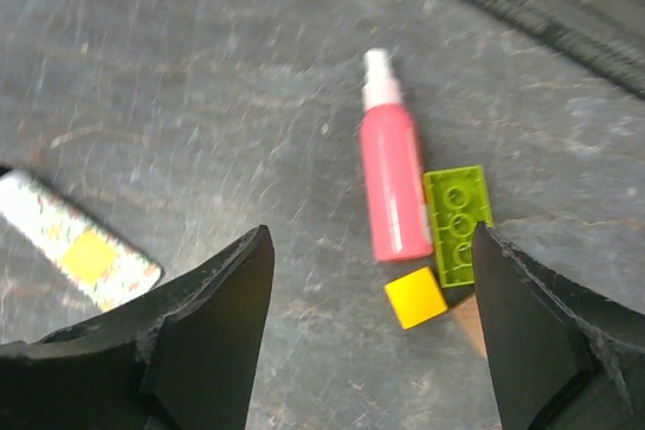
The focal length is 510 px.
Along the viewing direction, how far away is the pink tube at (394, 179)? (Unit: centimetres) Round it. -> ~28 cm
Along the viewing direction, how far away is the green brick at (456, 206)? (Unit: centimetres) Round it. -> ~29 cm
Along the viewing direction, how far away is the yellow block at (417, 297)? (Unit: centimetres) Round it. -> ~27 cm
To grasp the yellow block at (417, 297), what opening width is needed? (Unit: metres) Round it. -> ~0.03 m
